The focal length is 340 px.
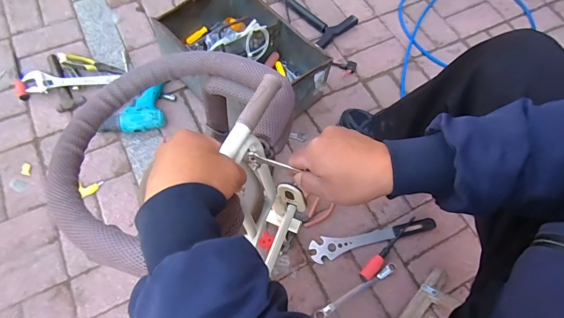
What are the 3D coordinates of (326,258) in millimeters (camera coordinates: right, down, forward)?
(106, 235, 805)

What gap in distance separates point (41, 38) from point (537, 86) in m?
1.22

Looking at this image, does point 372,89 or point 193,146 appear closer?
point 193,146

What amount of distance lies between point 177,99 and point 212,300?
816 millimetres

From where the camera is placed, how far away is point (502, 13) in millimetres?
1165

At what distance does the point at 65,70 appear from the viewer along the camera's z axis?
0.95 m

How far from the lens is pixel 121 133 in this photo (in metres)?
0.90

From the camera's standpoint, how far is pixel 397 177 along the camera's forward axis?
35.7 centimetres

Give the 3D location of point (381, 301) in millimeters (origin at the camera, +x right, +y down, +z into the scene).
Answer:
(224, 320, 766)

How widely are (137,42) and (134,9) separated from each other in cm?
13.1

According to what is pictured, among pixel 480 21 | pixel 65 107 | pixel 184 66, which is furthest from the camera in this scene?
pixel 480 21

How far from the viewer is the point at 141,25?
1047 mm

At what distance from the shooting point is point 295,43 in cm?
92.7

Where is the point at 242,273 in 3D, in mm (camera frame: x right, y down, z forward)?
(-28, 81, 240)

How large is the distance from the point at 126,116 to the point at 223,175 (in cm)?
67.4

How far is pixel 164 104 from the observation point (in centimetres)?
94.3

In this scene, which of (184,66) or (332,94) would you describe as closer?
(184,66)

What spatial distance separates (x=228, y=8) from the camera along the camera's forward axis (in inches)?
40.45

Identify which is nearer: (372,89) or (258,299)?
(258,299)

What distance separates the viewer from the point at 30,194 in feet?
2.68

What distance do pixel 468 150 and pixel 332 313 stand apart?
1.809 feet

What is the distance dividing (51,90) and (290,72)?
65.5cm

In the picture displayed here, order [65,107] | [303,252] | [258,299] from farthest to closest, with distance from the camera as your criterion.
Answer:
[65,107]
[303,252]
[258,299]
